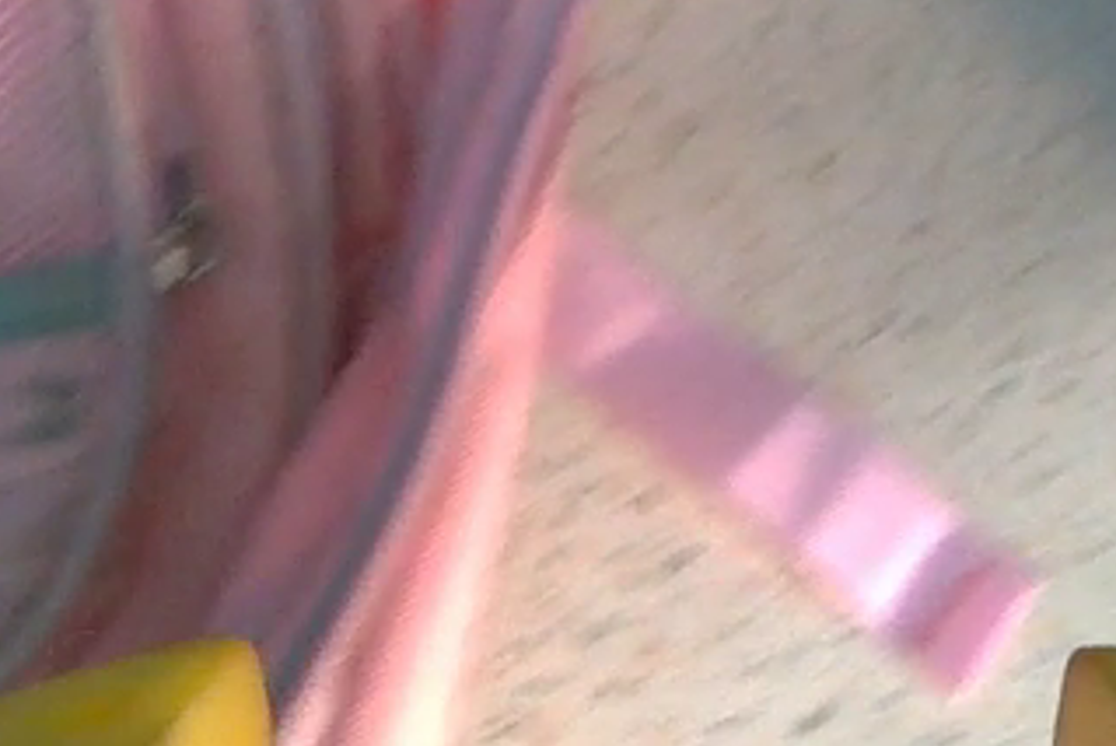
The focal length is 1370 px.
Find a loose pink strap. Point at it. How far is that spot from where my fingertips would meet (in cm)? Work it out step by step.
Where the fingertips would meet: at (658, 719), depth ≈ 9.3 cm
Loose pink strap: at (799, 502), depth ≈ 24.6 cm
Ahead = object depth − fingertip depth = 24.6 − 9.3 = 15.3 cm
Right of the fingertips ≈ 2.8 cm
Down from the fingertips ≈ 1.7 cm
Total distance = √(ahead² + right² + down²) = √(15.3² + 2.8² + 1.7²) = 15.6 cm
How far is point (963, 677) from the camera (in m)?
0.245
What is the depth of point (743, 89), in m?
0.261
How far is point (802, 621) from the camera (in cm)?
24.2
